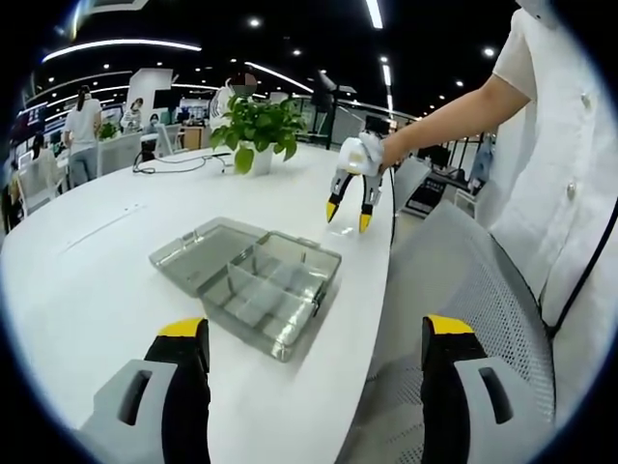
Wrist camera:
- sensor-to-pixel 466,200 distance: 192 centimeters
- sensor-to-pixel 182,82 distance: 338 centimeters
- sensor-to-potted plant seen at 253,126 distance: 60 centimeters
- sensor-to-pixel 429,159 distance: 274 centimeters
- sensor-to-pixel 191,262 distance: 24 centimeters
- sensor-to-pixel 191,221 distance: 38 centimeters
- pixel 399,119 depth from viewpoint: 477 centimeters
